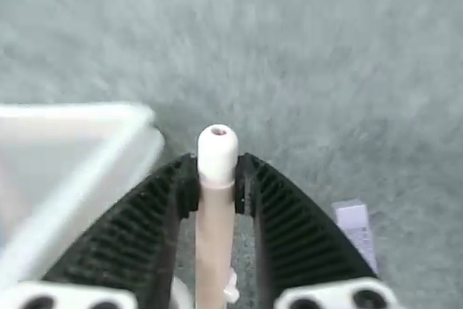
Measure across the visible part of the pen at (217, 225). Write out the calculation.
Real span ≈ 1.4 cm
Edges: (195, 225), (233, 226)
Span in the image = √((233 − 195)² + (226 − 225)²) = 38 px
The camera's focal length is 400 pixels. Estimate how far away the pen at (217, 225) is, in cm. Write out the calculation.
Distance = focal length × real span / span in the image = 400 × 1.4 / 38 = 14.7 cm
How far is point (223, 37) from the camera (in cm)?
20.6
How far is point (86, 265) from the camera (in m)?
0.086
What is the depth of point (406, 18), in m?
0.200
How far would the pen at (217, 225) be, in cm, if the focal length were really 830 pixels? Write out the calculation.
Distance = focal length × real span / span in the image = 830 × 1.4 / 38 = 30.6 cm
